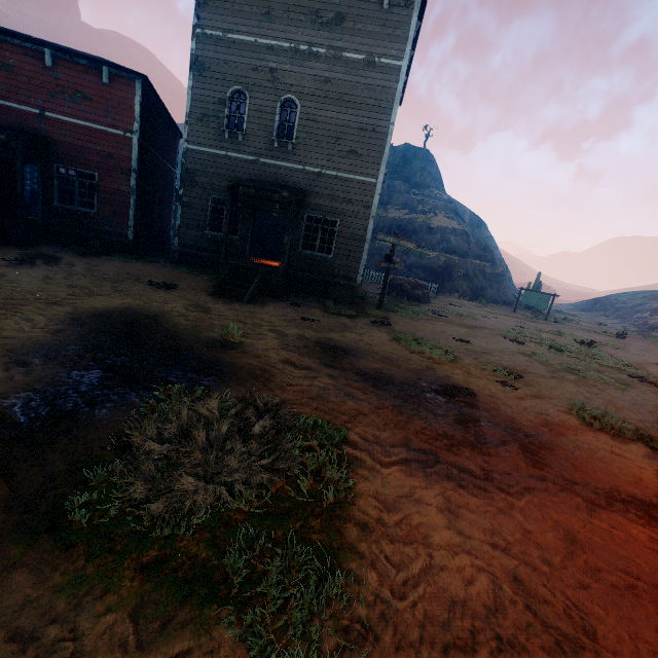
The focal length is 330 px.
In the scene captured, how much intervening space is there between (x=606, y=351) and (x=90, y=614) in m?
20.3

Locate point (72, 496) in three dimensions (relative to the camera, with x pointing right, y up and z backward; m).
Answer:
(-1.87, -1.22, -2.40)

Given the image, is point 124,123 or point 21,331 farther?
point 124,123

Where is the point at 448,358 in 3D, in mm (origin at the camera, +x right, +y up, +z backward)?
(3163, -774, -8688)

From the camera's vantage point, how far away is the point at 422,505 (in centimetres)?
312

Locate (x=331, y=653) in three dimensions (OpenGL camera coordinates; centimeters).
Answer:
(1, -181, -183)

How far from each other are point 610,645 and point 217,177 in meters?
15.3

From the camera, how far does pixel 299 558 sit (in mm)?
2232

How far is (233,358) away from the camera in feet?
18.8

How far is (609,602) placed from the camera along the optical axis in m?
2.49

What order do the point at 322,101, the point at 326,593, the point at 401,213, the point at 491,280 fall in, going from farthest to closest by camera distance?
the point at 401,213 > the point at 491,280 > the point at 322,101 > the point at 326,593

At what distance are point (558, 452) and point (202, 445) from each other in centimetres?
483

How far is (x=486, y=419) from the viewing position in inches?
212

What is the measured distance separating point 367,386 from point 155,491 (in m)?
3.84

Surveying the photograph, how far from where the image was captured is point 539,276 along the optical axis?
34.8 meters

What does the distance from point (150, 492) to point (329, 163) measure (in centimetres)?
1290

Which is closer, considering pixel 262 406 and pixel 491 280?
pixel 262 406

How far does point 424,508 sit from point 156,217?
60.8ft

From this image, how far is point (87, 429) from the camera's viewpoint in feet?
10.3

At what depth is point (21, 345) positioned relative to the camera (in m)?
4.60

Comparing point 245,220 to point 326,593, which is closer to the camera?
point 326,593

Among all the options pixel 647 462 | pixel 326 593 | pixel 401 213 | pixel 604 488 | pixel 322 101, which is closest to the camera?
pixel 326 593

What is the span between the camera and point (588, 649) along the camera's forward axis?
6.96 feet
